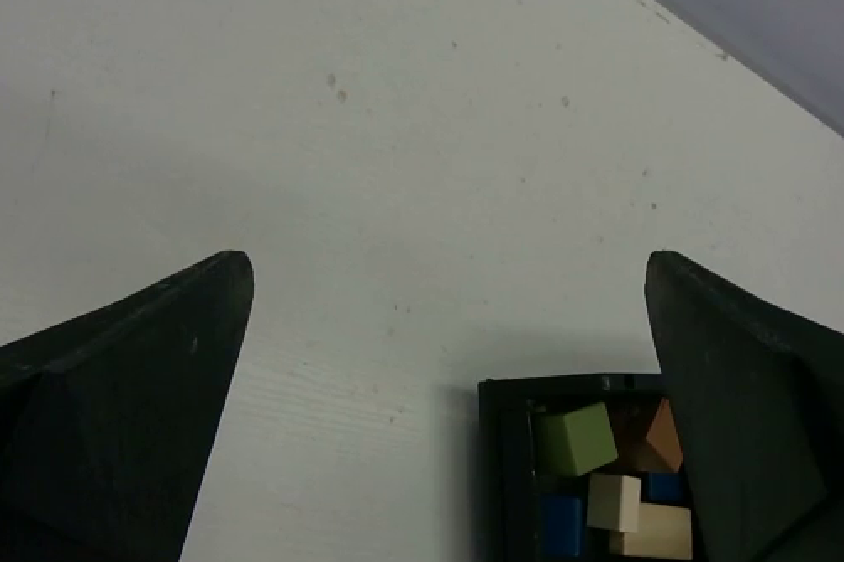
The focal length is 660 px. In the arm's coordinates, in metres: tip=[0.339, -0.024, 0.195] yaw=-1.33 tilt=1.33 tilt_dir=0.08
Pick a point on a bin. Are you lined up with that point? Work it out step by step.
Bin: at (505, 487)
Going straight down, the gripper lands at: (225, 398)
Error right in the picture ≈ 0.137 m
Error up in the picture ≈ -0.037 m
Picture right, in the arm's axes = (cos(yaw), sin(yaw)) = (cos(-1.33), sin(-1.33)) = (0.238, -0.971)
Picture up, in the arm's axes = (-sin(yaw), cos(yaw)) = (0.971, 0.238)
Move = error right × picture right + error up × picture up = 0.137 × (0.238, -0.971) + (-0.037) × (0.971, 0.238) = (-0.003, -0.142) m
Target = tip + move = (0.339, -0.024) + (-0.003, -0.142) = (0.336, -0.166) m
Length of the move = √((-0.003)² + (-0.142)²) = 0.142 m
Lined up (within 0.02 m)? 0.142 ≥ 0.02, so no
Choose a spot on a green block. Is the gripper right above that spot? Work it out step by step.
Green block: at (575, 436)
Going straight down, the gripper lands at: (225, 398)
Error right in the picture ≈ 0.161 m
Error up in the picture ≈ -0.014 m
Picture right, in the arm's axes = (cos(yaw), sin(yaw)) = (cos(-1.33), sin(-1.33)) = (0.238, -0.971)
Picture up, in the arm's axes = (-sin(yaw), cos(yaw)) = (0.971, 0.238)
Move = error right × picture right + error up × picture up = 0.161 × (0.238, -0.971) + (-0.014) × (0.971, 0.238) = (0.025, -0.160) m
Target = tip + move = (0.339, -0.024) + (0.025, -0.160) = (0.364, -0.184) m
Length of the move = √(0.025² + (-0.160)²) = 0.162 m
Lined up (within 0.02 m)? 0.162 ≥ 0.02, so no
